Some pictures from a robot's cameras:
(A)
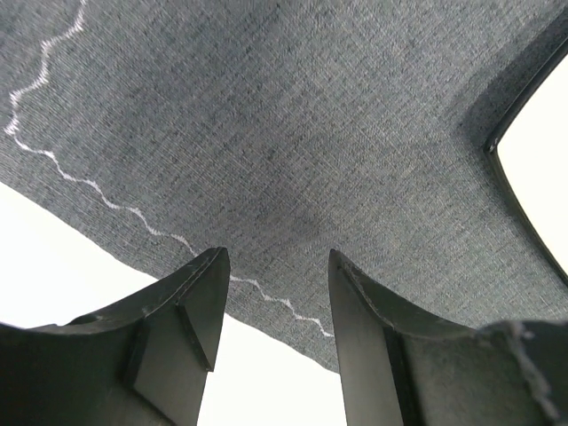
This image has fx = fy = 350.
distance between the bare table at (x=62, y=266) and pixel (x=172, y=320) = 10.2 cm
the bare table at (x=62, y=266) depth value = 15.2 cm
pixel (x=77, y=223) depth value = 14.5 cm
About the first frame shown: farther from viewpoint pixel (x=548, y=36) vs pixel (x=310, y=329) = pixel (x=310, y=329)
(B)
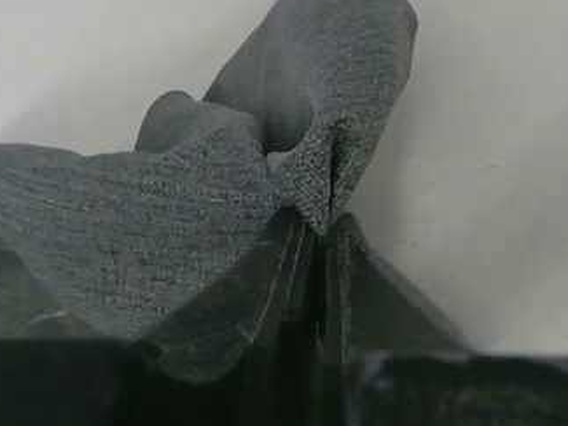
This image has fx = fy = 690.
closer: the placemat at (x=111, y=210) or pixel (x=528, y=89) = the placemat at (x=111, y=210)
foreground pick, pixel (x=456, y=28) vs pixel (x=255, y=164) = pixel (x=255, y=164)
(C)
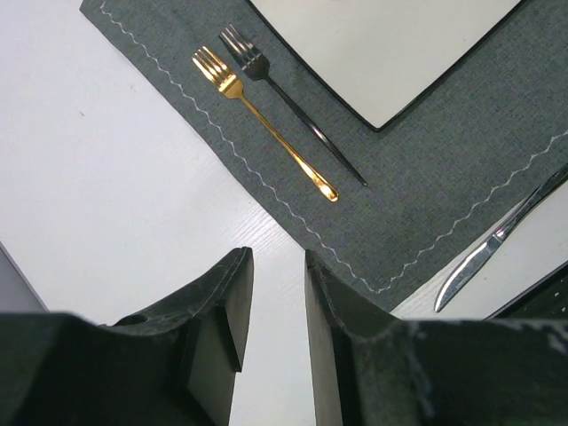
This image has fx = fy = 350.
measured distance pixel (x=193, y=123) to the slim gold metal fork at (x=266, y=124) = 8.4 cm
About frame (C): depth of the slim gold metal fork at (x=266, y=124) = 36.6 cm
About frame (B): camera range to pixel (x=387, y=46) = 16.3 cm
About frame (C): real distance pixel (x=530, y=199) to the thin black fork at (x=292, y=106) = 24.5 cm
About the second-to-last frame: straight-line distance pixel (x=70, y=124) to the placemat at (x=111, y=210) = 19.2 cm
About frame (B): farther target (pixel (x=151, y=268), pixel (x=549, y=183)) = pixel (x=549, y=183)
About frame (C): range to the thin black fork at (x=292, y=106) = 35.7 cm
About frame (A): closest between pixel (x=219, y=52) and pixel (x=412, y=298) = pixel (x=219, y=52)
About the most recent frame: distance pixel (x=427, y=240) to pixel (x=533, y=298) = 11.1 cm
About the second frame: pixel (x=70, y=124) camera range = 36.1 cm
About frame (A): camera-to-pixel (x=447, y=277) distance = 19.4 cm
